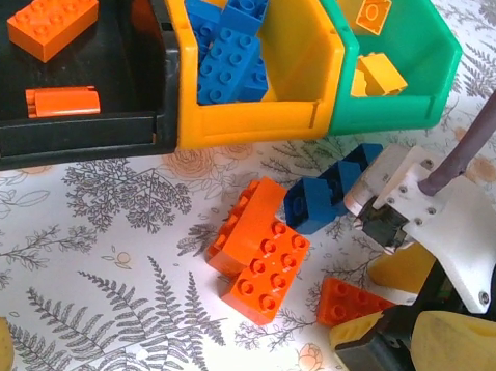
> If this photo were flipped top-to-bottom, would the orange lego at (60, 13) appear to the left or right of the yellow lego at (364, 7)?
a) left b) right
a)
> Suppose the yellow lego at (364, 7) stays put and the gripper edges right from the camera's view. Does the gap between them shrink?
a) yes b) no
a)
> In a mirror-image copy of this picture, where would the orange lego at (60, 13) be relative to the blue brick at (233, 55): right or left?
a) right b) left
a)
